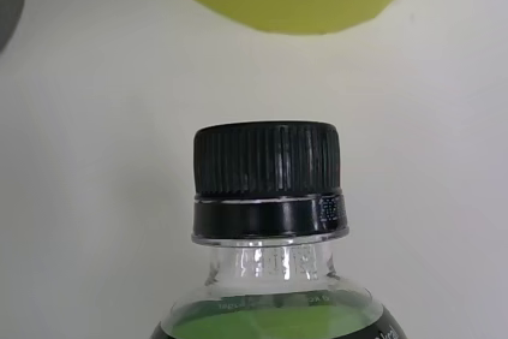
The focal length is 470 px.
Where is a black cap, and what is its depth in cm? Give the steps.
Pixel: (239, 179)
Edges: (196, 184), (338, 177)
Apparent size = √((338 - 196)² + (184 - 177)²) = 142 px
Real size ≈ 3.0 cm
Distance = focal length × real size / apparent size = 470 × 3.0 / 142 = 9.9 cm
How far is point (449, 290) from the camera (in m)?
0.220
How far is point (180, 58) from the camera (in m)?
0.223
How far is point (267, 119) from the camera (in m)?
0.225
